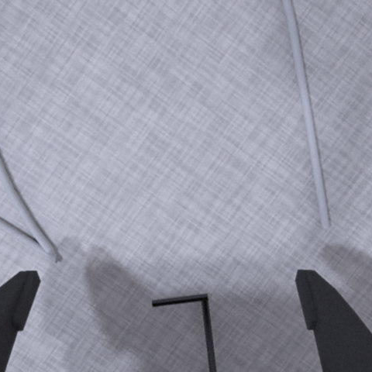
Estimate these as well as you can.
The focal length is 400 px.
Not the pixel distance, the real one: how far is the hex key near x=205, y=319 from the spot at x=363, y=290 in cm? I'd say 6.8 cm.
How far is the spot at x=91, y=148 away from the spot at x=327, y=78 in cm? It comes to 9.9 cm.
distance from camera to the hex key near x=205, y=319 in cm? I'd say 16.8 cm.
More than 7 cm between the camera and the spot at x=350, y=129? Yes.
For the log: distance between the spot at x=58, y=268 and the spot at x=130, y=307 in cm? Estimated: 3.4 cm.
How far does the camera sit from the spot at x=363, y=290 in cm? Maybe 17.0 cm.
